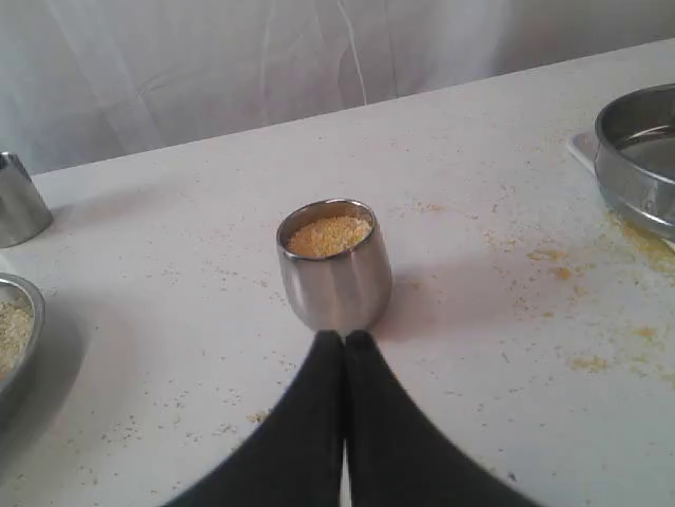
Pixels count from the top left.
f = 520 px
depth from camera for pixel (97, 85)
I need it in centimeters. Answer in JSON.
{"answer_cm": 75.4}

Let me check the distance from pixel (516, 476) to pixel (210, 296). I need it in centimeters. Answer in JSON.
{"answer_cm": 25.8}

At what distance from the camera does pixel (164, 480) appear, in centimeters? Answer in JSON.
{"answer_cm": 29.1}

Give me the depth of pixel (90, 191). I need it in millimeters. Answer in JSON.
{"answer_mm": 651}

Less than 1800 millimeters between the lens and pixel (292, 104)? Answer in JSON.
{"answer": true}

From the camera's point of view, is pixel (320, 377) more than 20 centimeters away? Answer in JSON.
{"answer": false}

